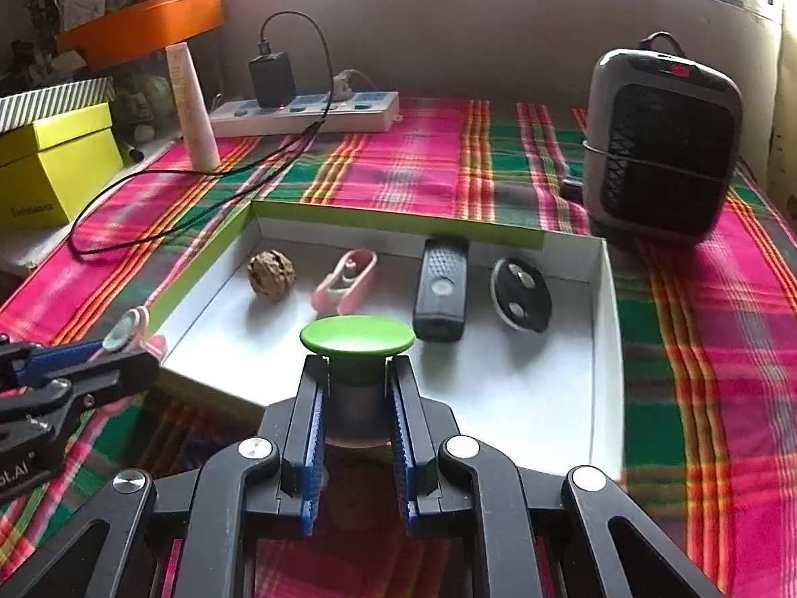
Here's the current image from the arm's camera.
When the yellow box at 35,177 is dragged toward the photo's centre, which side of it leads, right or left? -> Right.
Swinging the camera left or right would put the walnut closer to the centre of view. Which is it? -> Left.
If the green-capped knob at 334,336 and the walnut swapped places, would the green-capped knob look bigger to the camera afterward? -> No.
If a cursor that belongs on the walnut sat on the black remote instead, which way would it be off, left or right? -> Right.
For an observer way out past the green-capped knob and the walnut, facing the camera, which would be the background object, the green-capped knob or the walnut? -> The green-capped knob.
